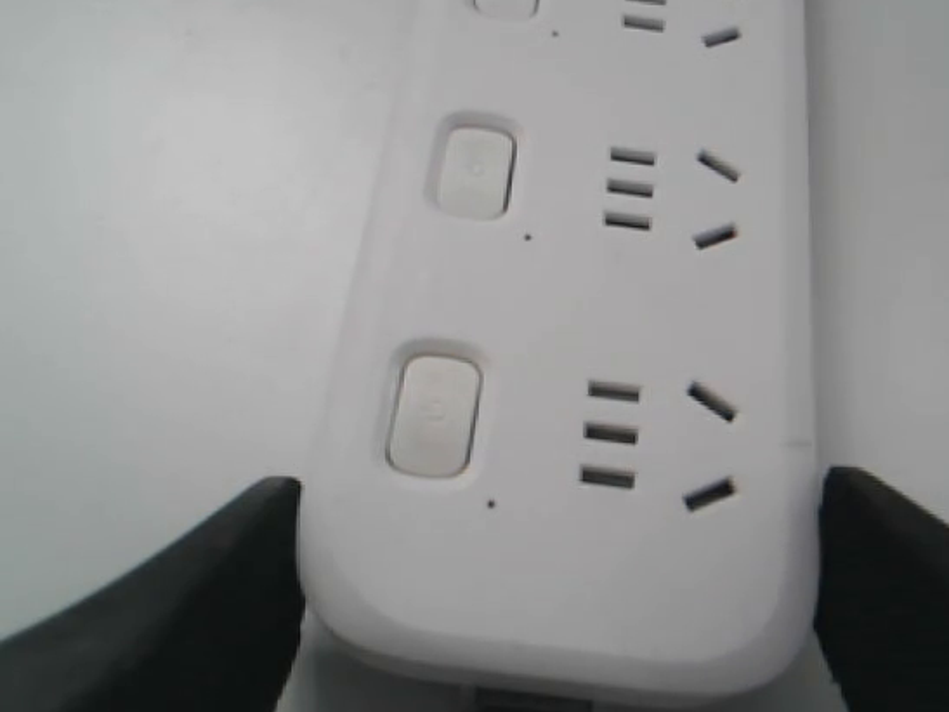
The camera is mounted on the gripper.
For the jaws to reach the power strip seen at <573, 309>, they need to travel 0.1 in right, 1.3 in up and 0.7 in forward.
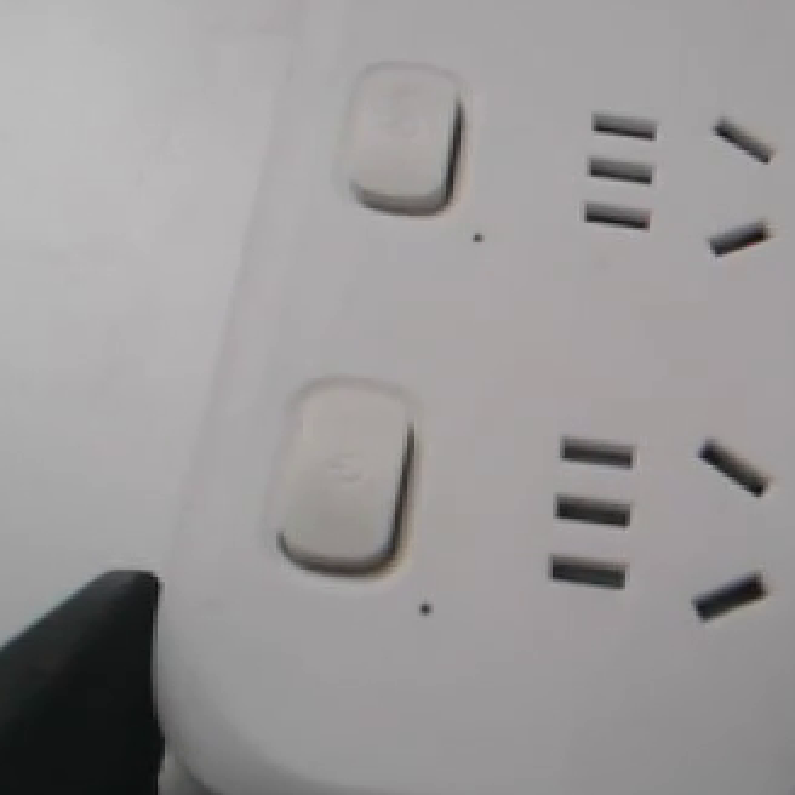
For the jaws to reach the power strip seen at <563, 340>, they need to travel 0.2 in right, 1.3 in up and 0.7 in forward.
